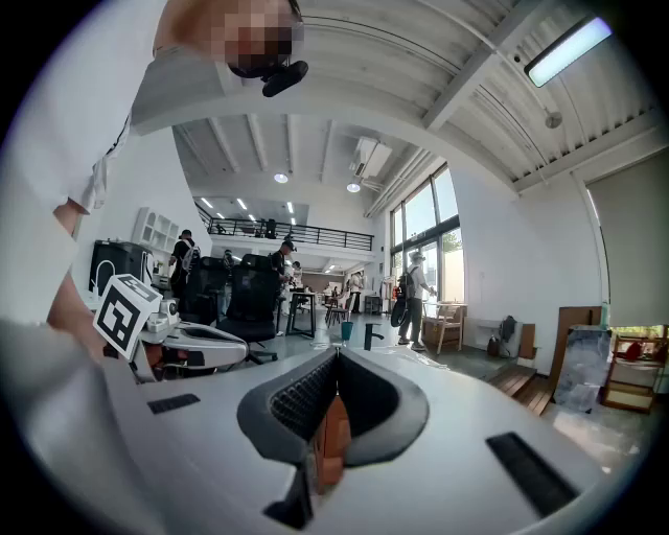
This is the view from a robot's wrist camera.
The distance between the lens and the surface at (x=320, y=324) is 3.8 meters.
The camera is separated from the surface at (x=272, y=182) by 7.1 meters.
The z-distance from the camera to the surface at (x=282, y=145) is 5.5 meters.
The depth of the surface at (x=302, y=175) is 7.1 meters.
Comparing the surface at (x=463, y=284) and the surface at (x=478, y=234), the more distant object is the surface at (x=463, y=284).
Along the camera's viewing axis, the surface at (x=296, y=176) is 7.2 meters out.
